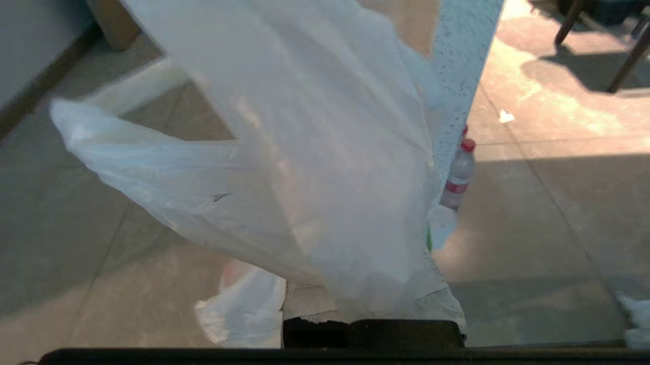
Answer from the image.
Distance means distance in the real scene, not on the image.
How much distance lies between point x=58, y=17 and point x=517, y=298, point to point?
about 84.1in
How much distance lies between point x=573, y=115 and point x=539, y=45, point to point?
about 21.9in
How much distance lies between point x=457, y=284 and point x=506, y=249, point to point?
about 6.7in
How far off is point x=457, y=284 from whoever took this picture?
about 30.6in
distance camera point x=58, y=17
about 60.3in
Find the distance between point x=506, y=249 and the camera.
about 32.6in
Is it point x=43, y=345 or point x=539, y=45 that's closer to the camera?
point x=43, y=345
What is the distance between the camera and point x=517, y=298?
about 29.3in
